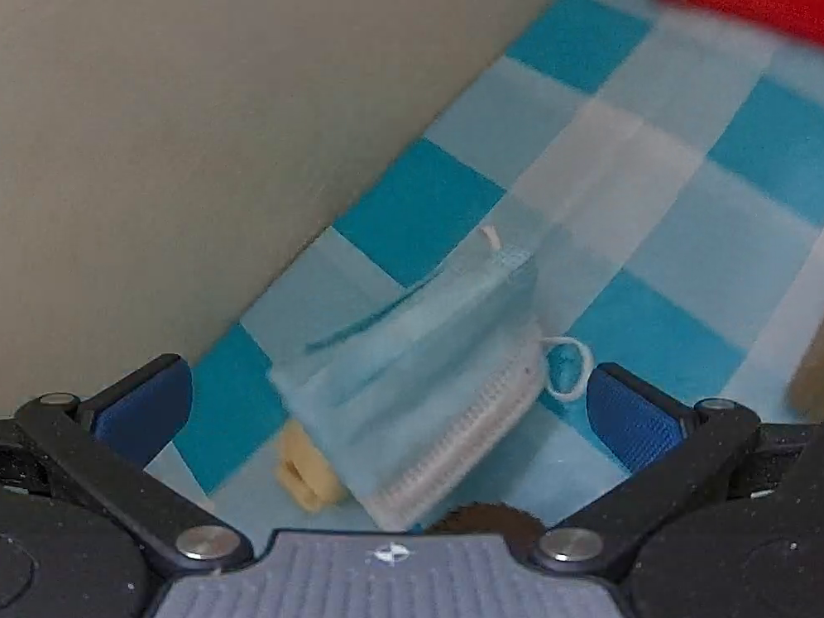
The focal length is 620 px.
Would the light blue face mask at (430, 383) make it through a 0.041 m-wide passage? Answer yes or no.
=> no
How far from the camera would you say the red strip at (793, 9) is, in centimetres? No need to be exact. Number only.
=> 22
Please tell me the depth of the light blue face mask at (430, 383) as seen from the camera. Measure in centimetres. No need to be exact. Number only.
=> 16
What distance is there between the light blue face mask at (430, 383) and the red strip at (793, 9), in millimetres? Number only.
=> 229
